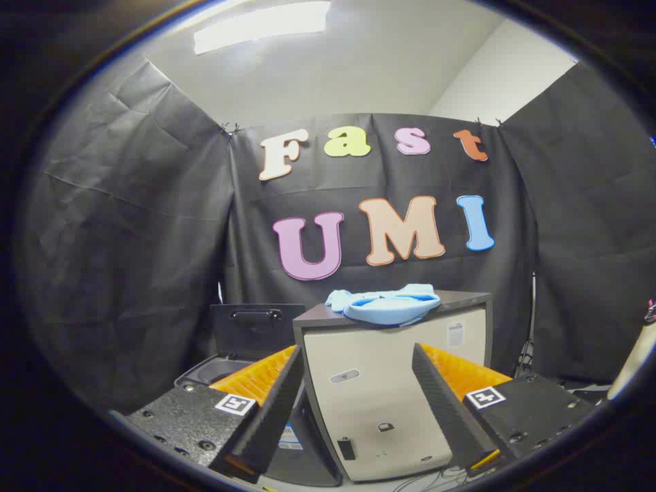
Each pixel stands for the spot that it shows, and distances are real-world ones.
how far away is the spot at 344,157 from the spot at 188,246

80.2 centimetres

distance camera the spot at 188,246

75.9 centimetres

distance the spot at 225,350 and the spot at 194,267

36.7 centimetres

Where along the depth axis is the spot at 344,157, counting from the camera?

97.3 centimetres

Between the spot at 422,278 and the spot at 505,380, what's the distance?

82.4 centimetres

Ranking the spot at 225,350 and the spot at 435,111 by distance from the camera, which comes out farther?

the spot at 435,111

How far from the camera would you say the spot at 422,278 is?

82.9 centimetres

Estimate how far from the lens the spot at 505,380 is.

6.2 centimetres

